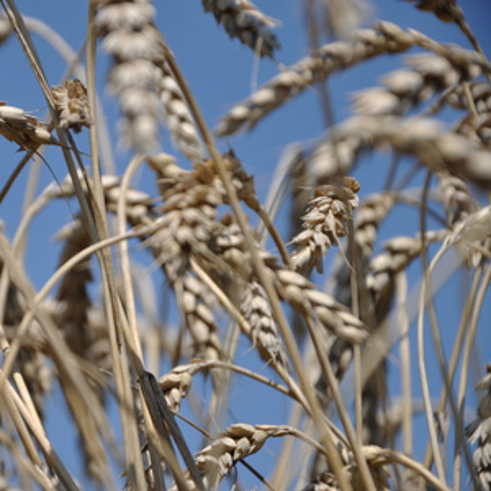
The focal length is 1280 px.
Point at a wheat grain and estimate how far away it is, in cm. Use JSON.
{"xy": [334, 64], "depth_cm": 42.5}
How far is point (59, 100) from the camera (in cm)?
43.0
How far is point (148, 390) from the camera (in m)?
0.412
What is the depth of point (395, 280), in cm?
56.2
